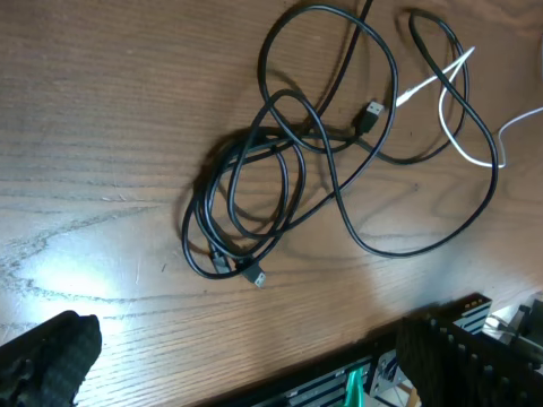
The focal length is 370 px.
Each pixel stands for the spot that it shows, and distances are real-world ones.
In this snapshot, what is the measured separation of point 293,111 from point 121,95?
0.13 m

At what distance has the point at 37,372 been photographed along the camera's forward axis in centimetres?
7.2

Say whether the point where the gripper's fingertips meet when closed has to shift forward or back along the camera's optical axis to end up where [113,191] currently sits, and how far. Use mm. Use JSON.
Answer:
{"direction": "forward", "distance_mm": 136}

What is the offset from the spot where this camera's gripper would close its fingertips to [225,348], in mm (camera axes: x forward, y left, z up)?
(240, 36, -100)

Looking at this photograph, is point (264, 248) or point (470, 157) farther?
point (470, 157)

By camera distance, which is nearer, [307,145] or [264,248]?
[307,145]

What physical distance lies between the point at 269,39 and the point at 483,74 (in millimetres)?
300

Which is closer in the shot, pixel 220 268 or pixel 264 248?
pixel 220 268

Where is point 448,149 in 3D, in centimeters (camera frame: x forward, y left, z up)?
(44.0, -20.6, 6.3)

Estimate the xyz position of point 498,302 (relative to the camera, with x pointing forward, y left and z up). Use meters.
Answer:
(0.710, -0.425, -0.186)

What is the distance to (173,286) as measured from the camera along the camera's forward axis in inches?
11.07

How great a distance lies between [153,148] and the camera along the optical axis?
9.35 inches

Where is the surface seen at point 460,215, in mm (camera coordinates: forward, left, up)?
(511, -256, -16)

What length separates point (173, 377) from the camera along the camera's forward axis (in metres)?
0.31

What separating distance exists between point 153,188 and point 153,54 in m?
0.09

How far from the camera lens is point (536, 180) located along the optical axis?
0.62 meters

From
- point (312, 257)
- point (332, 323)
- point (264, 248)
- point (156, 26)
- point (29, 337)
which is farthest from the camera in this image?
point (332, 323)

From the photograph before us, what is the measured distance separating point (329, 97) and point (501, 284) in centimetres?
58.2

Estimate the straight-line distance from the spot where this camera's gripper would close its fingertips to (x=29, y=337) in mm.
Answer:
49

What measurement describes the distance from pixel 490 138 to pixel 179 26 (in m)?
0.41

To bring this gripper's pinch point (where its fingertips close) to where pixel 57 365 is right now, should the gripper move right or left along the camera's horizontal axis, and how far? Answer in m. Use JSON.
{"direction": "left", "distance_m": 0.042}

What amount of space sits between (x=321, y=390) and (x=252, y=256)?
0.21 meters

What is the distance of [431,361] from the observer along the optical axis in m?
0.09

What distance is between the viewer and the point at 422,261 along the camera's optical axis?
0.49 metres

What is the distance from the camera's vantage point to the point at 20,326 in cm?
22.4

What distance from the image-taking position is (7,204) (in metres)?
0.20

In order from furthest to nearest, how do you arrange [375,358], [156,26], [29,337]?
[375,358] > [156,26] > [29,337]
